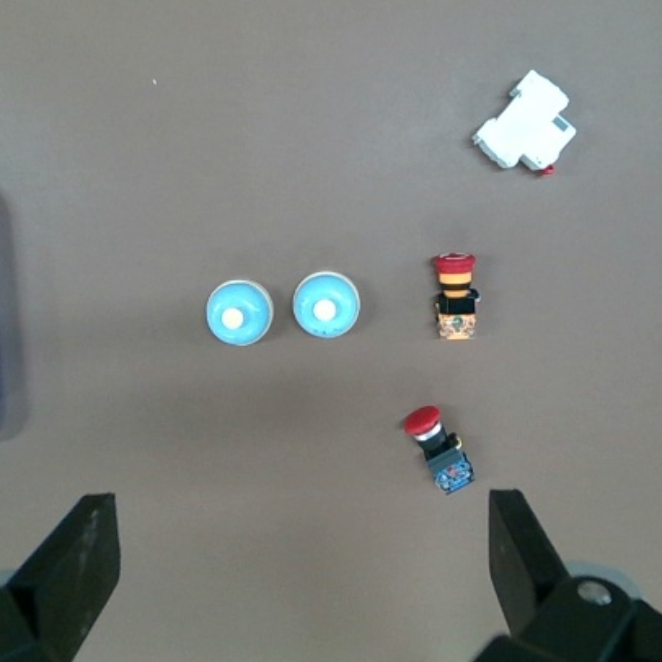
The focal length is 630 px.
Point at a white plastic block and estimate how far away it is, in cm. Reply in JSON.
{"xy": [530, 132], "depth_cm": 55.3}
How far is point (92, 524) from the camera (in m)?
0.133
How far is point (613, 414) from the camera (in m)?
0.609
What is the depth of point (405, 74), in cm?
58.4
